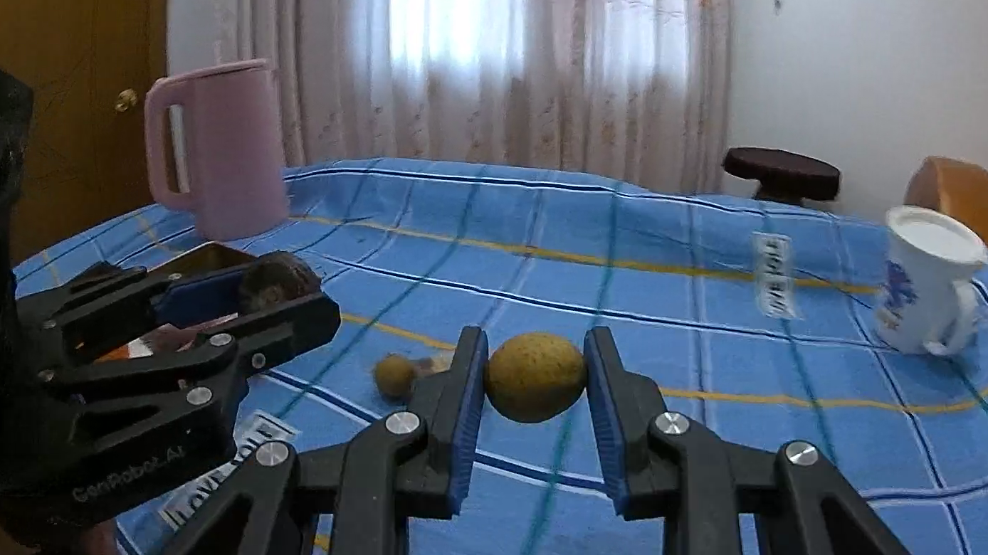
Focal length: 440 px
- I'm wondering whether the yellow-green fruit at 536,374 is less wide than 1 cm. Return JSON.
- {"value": false}
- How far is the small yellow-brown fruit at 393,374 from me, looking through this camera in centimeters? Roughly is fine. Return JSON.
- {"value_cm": 23}
